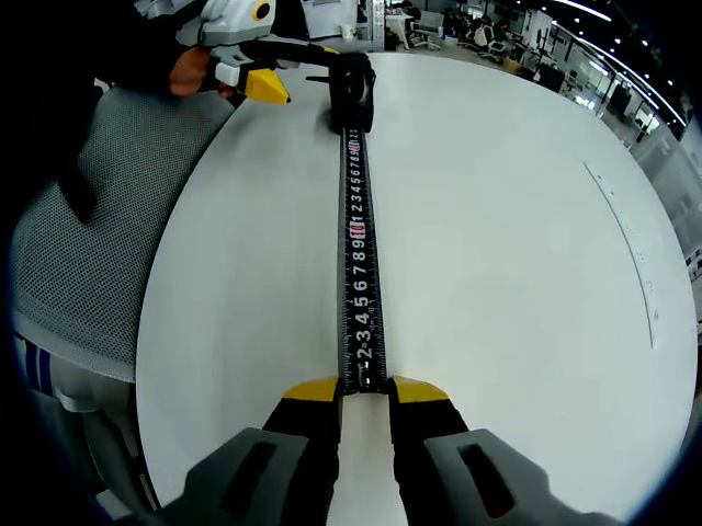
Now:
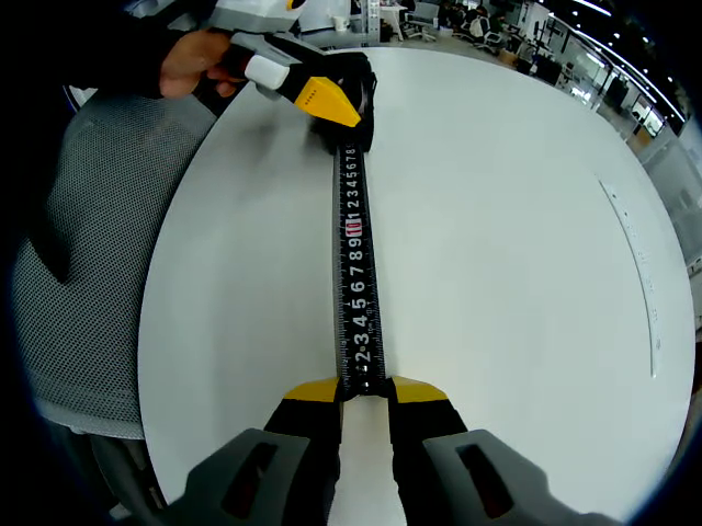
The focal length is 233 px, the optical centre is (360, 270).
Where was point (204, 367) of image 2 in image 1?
[208, 302]
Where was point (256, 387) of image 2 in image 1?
[255, 314]
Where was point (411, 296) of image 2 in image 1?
[398, 236]
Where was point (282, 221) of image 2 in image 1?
[291, 184]
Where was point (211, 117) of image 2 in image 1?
[230, 108]
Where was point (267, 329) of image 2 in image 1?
[271, 263]
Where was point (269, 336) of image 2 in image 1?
[272, 269]
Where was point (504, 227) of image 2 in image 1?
[481, 191]
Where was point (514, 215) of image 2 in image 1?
[492, 183]
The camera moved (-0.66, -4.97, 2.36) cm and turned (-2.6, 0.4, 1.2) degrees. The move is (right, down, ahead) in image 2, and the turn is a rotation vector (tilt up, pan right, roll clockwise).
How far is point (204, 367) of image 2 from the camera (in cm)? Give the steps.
Same point in image 1: (208, 302)
Lens distortion: too large to triangulate
Estimated depth ≈ 13.0 cm
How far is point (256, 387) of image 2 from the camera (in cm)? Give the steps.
Same point in image 1: (255, 314)
Lens distortion: too large to triangulate
Estimated depth ≈ 12.6 cm
